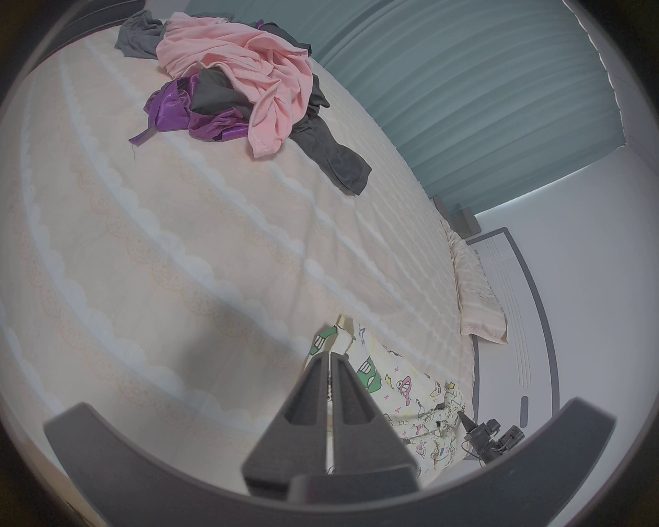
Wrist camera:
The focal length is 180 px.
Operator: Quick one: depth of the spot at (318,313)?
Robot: about 18.0 cm
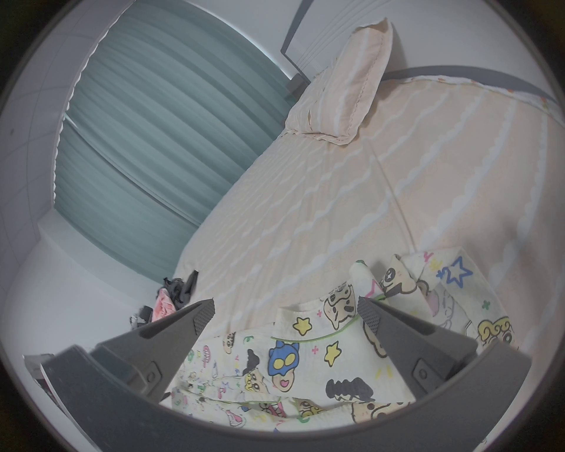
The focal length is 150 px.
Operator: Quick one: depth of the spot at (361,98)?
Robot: about 28.9 cm
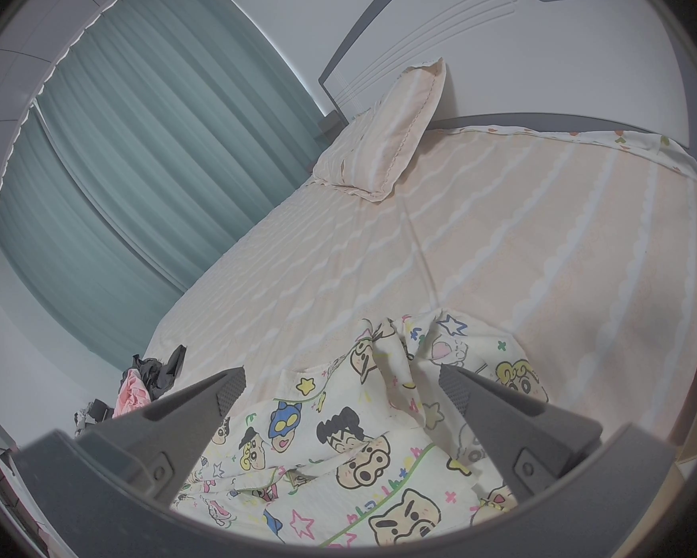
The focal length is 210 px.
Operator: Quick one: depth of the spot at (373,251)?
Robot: about 32.9 cm
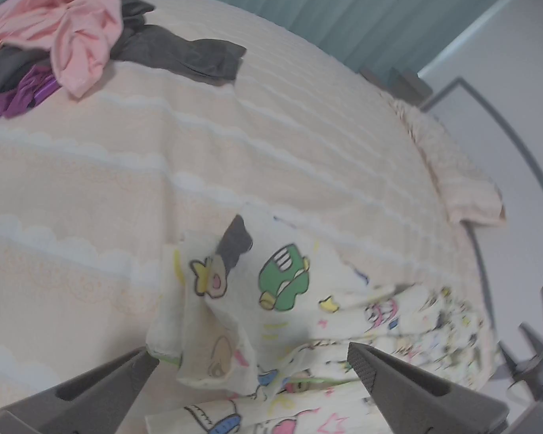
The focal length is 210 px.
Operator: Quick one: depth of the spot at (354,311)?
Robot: about 15.9 cm
